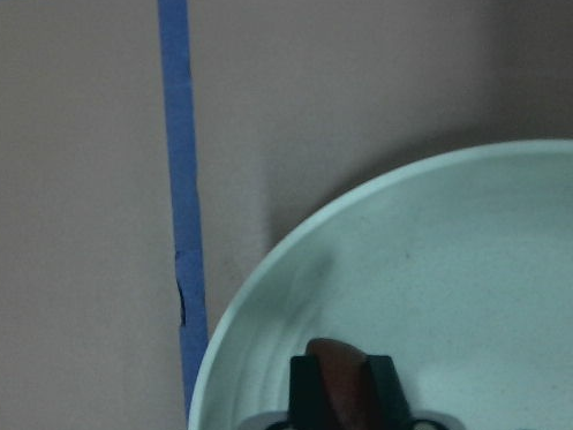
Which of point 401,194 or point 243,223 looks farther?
point 243,223

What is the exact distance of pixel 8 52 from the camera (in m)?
0.18

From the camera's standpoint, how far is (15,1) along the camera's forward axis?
18.0 centimetres

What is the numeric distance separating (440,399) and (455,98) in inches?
3.69

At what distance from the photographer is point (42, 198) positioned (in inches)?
7.53

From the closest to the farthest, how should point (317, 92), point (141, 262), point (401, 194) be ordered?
1. point (401, 194)
2. point (317, 92)
3. point (141, 262)

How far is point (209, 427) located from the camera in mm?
168

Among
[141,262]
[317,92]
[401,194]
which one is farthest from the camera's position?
[141,262]

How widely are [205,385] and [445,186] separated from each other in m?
0.09

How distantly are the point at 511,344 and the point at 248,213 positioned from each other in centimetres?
9.1

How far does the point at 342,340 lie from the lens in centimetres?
17.2

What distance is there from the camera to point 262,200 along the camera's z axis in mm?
174

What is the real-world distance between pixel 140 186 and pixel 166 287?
36 millimetres

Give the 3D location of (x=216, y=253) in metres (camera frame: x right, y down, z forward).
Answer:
(-0.024, 0.013, 0.181)

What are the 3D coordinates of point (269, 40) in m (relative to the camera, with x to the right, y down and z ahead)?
(-0.005, -0.054, 0.164)

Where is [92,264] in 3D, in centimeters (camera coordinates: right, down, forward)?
(-6.9, 1.7, 19.2)

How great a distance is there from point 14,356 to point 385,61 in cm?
17.2

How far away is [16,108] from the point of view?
18.7 centimetres

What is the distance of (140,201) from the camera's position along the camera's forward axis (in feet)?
0.60

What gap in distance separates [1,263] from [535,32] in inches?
7.71

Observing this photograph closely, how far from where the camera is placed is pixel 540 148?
13.4 cm

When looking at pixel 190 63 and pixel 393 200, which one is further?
pixel 190 63
